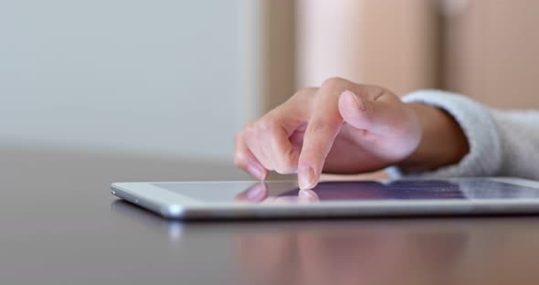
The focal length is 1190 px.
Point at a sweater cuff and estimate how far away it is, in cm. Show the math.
Pixel: (472, 131)
Opposite edges: (431, 90), (489, 175)
Size in the image = √((489 − 431)² + (175 − 90)²) = 103 px
True size ≈ 6.5 cm
Distance = focal length × true size ÷ size in the image = 1190 × 6.5 ÷ 103 = 75.1 cm
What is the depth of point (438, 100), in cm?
77.5
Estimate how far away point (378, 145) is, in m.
0.669
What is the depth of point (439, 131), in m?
0.756
